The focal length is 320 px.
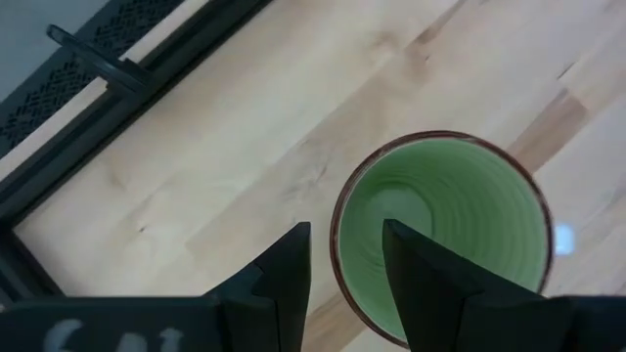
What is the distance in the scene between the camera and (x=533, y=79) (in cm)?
23.5

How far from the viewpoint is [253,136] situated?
23.6 cm

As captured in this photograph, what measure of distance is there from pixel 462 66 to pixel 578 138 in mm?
100

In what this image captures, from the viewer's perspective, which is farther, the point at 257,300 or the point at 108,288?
the point at 108,288

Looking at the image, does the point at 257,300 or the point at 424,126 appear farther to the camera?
the point at 424,126

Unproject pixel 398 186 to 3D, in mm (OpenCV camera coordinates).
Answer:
(56, 5, 216)

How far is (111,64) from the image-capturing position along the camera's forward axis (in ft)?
0.680

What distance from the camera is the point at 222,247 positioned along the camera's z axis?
0.759 feet

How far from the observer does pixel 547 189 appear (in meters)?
0.229

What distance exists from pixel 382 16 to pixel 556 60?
134 mm

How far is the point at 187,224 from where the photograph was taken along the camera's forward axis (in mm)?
233

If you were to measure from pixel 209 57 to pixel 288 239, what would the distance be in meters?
0.201

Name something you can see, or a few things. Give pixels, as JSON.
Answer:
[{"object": "mug", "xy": [445, 240]}]

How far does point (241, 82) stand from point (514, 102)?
0.673 ft

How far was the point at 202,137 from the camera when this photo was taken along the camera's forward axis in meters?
0.237

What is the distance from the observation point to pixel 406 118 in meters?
0.235

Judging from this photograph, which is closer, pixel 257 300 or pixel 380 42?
pixel 257 300

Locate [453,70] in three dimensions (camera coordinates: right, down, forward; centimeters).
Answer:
(10.3, -8.1, 23.7)
